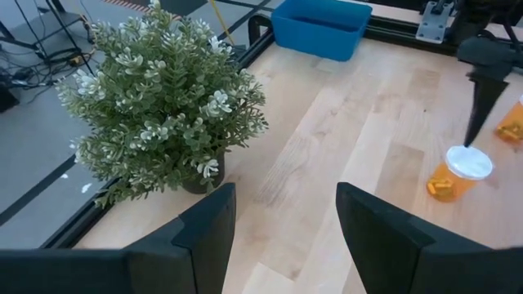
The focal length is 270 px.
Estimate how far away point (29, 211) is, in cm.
133.3
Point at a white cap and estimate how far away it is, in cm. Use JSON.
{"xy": [469, 163], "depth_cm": 29.2}
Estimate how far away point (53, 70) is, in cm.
208.6
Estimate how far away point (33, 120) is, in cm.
176.4
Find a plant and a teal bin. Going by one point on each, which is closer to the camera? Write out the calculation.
Plant: at (167, 103), depth ≈ 21.5 cm
Teal bin: at (325, 33), depth ≈ 50.9 cm
Depths: 21.5 < 50.9
Closer to the camera: plant
